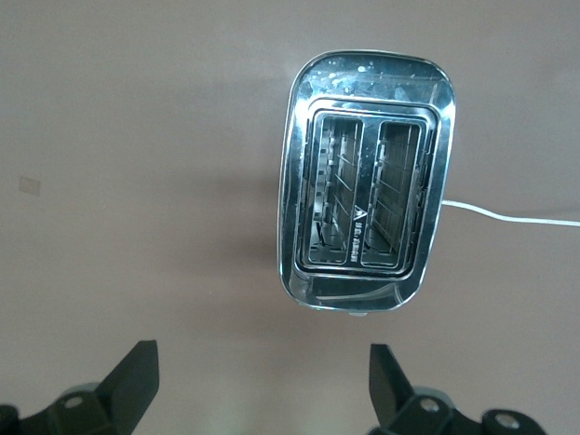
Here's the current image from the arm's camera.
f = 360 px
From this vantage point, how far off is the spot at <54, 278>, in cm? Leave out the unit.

55.5

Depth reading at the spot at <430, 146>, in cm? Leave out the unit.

32.8

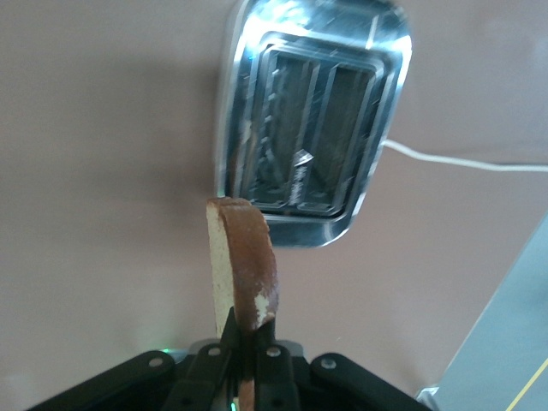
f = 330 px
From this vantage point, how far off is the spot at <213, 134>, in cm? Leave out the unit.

47.0

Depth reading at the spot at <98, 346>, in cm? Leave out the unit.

62.6

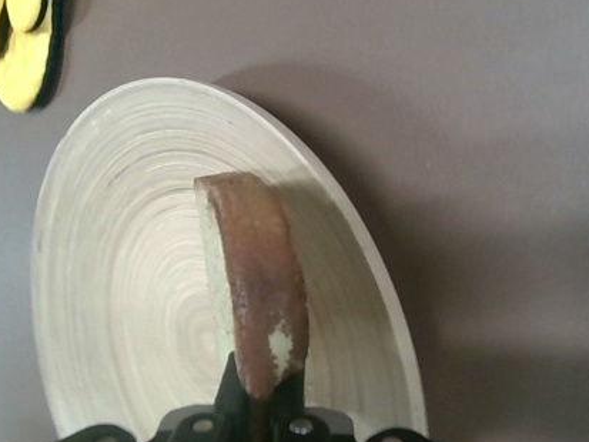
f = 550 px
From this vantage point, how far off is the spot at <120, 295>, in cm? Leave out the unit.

36.4

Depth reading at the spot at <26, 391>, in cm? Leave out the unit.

52.8

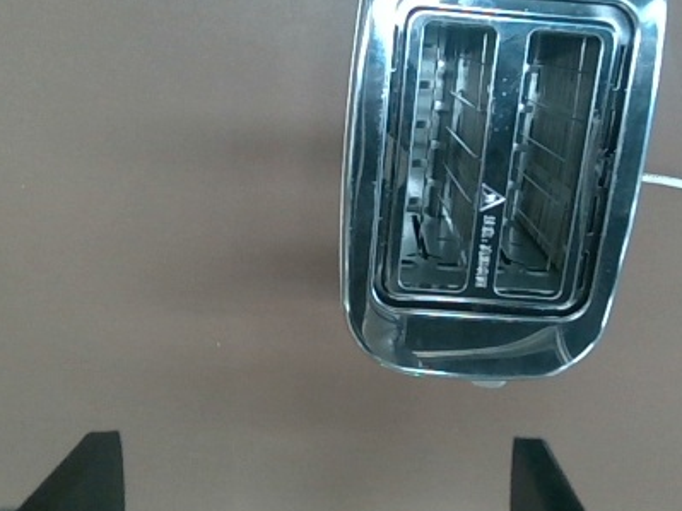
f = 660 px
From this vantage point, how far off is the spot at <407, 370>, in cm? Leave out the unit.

37.4

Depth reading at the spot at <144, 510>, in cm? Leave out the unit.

63.2

